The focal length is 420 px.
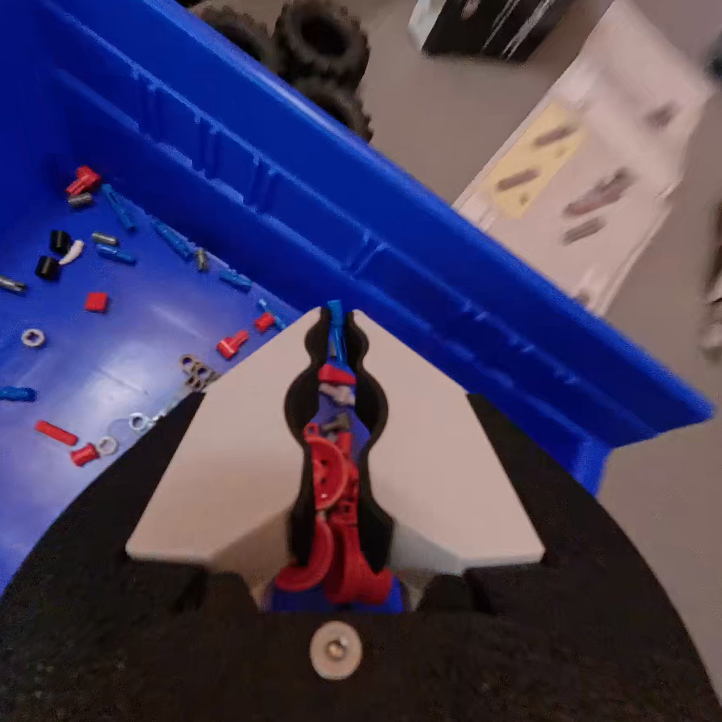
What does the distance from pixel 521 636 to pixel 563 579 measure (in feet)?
0.05

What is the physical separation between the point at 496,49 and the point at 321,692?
39.0 cm

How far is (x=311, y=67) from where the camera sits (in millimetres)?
233

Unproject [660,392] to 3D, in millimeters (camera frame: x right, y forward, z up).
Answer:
(108, 161, -12)

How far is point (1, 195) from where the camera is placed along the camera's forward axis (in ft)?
0.53

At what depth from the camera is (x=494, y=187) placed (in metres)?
0.29

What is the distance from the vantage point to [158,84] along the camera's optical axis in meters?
0.14

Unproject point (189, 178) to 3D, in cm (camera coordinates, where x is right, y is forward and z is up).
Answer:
(-7.0, 16.7, 7.4)

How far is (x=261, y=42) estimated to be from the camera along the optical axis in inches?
8.68

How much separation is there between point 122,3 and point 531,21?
28.9 centimetres

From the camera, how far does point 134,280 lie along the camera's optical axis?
191 millimetres

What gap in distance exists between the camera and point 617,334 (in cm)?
15.2

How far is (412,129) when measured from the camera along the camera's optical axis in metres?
0.28

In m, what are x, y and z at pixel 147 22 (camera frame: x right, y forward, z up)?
(-0.063, 0.121, 0.100)

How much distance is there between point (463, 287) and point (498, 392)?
2.58 inches

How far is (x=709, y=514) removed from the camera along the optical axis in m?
0.29
